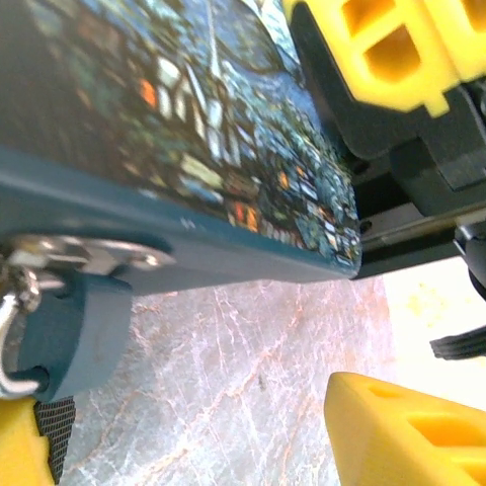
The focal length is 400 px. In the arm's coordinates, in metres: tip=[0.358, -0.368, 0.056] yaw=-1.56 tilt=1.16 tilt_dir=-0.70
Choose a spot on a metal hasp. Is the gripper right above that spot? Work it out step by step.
Metal hasp: pixel (54, 280)
Going straight down, the gripper lands at: (81, 389)
Error right in the picture ≈ -0.046 m
Error up in the picture ≈ 0.017 m
Picture right, in the arm's axes = (cos(yaw), sin(yaw)) = (cos(-1.56), sin(-1.56)) = (0.011, -1.000)
Picture up, in the arm's axes = (-sin(yaw), cos(yaw)) = (1.000, 0.011)
Move = error right * picture right + error up * picture up = -0.046 * (0.011, -1.000) + 0.017 * (1.000, 0.011) = (0.016, 0.046) m
New position = tip + move = (0.358, -0.368) + (0.016, 0.046) = (0.374, -0.322) m
Length of the move = sqrt(0.016^2 + 0.046^2) = 0.049 m
Lined up (within 0.02 m)? 0.049 >= 0.02, so no
